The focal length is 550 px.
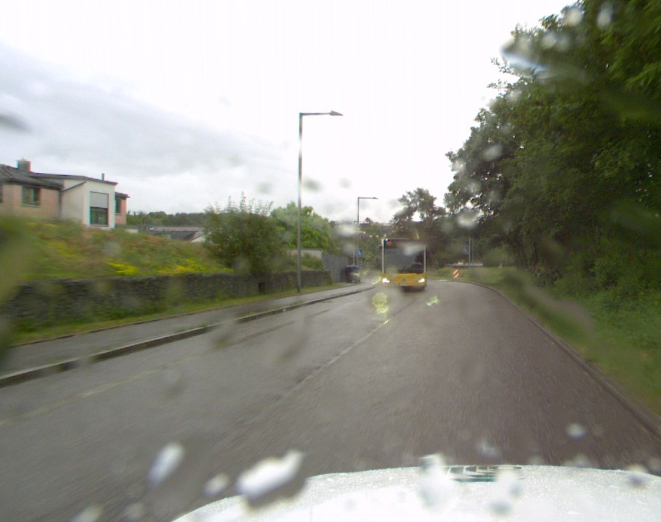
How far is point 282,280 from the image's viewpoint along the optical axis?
27.0m

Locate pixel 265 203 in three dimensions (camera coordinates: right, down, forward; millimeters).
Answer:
(-2319, -2333, 23757)

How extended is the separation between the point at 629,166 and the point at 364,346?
21.0 feet

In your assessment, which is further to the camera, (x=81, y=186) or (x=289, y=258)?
(x=81, y=186)

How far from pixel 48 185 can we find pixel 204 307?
24278mm

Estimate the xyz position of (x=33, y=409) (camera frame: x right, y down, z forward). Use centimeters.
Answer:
(-300, 156, 690)

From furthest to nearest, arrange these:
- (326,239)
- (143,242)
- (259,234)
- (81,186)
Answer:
(326,239) → (81,186) → (259,234) → (143,242)

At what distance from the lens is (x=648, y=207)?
11.2 m

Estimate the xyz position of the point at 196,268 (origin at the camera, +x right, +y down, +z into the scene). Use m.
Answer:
(-4.14, 0.24, 20.23)

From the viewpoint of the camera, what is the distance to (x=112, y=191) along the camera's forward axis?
41.6 m

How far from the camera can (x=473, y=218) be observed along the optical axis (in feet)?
124

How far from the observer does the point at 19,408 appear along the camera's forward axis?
22.4 feet

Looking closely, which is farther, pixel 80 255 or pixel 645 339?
pixel 80 255

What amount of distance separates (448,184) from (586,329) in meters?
28.4

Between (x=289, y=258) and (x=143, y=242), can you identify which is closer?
(x=143, y=242)

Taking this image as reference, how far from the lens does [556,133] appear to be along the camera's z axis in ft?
52.9

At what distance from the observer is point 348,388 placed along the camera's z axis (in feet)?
22.5

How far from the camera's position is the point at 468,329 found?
38.9ft

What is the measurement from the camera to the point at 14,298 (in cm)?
1183

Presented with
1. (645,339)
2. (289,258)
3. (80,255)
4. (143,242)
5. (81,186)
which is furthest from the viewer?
(81,186)

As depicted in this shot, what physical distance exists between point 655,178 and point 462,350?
20.8ft

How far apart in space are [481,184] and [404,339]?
2427 centimetres

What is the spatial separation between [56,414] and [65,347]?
452cm
